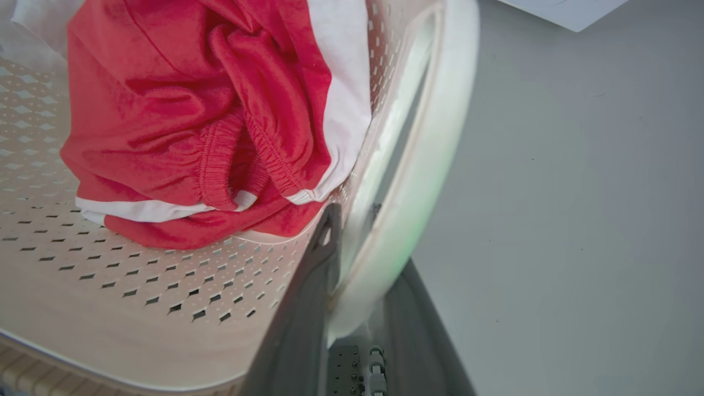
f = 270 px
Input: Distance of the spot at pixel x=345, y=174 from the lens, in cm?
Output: 17.5 cm
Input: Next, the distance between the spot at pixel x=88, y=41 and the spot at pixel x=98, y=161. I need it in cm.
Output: 7.5 cm
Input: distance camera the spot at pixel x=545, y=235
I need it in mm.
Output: 424 mm
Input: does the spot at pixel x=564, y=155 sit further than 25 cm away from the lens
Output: yes
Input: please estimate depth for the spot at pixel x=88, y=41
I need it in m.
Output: 0.153 m
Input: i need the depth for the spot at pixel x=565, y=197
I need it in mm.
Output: 420 mm
